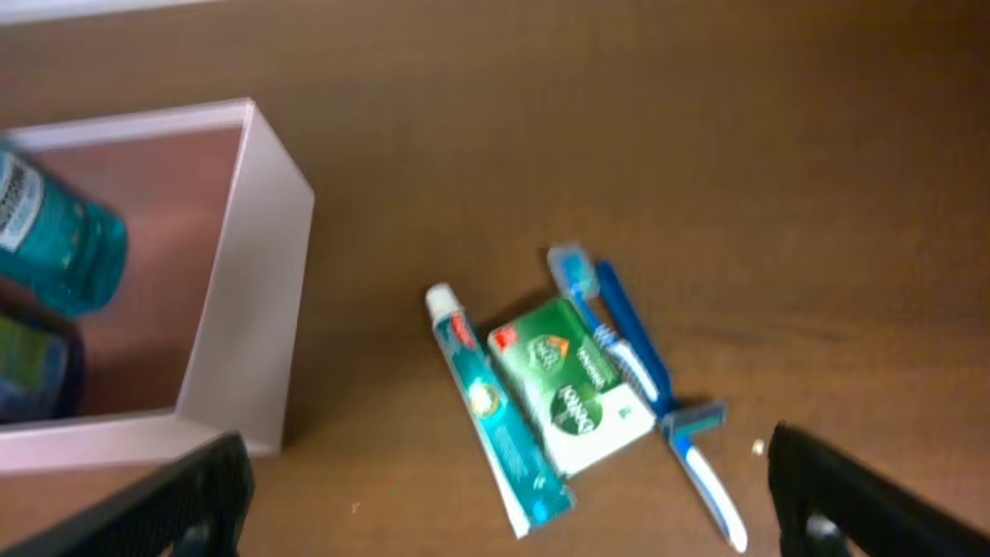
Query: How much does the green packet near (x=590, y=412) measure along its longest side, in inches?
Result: 3.4
